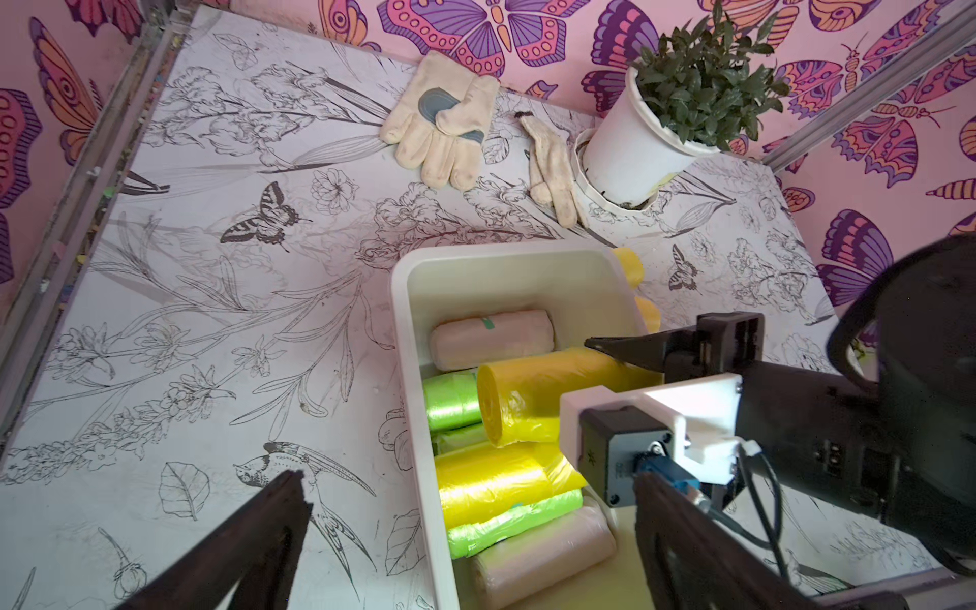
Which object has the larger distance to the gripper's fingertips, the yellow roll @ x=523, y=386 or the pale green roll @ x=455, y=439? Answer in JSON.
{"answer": "pale green roll"}
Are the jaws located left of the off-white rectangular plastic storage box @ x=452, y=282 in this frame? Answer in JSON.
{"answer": false}
